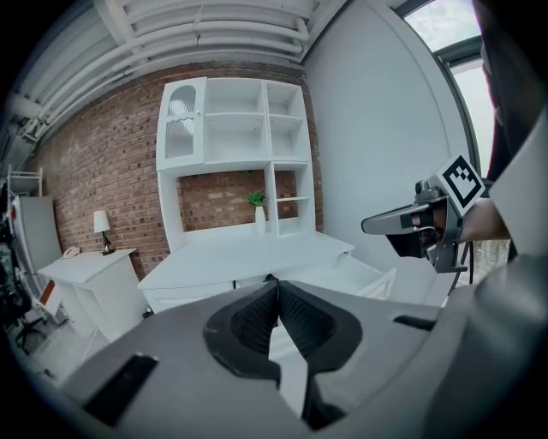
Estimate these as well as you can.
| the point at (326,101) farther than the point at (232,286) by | 49.3 cm |
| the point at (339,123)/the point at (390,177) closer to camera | the point at (390,177) |
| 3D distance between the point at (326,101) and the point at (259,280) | 157.0 cm |
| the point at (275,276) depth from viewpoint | 54.5 cm |
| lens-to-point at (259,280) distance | 53.8 cm |
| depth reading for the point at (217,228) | 97.5 cm |
